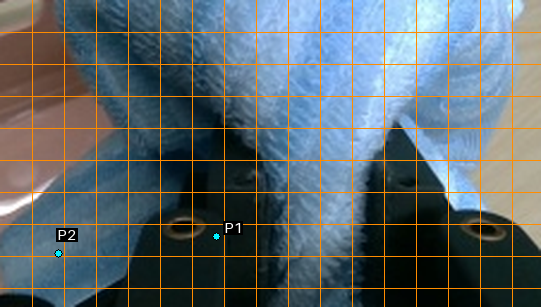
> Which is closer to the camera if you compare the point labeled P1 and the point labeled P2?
The point labeled P1
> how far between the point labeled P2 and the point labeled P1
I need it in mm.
Around 59 millimetres
